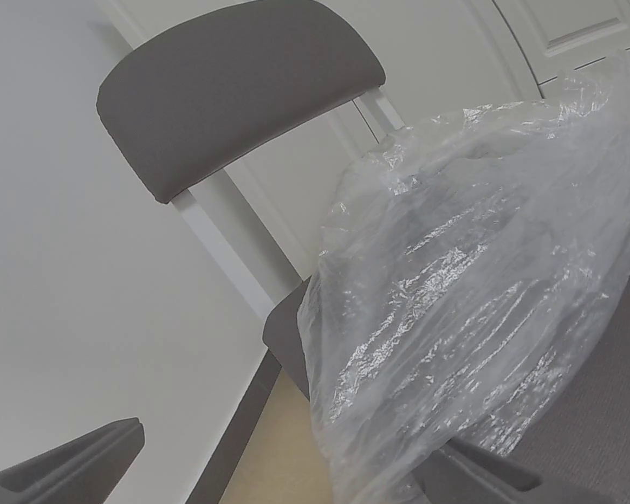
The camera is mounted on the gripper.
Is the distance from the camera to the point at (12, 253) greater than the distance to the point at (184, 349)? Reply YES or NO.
NO.
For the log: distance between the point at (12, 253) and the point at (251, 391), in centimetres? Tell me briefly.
The distance is about 74.5 cm.
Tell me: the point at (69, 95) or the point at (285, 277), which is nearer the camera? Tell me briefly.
Looks like the point at (69, 95).
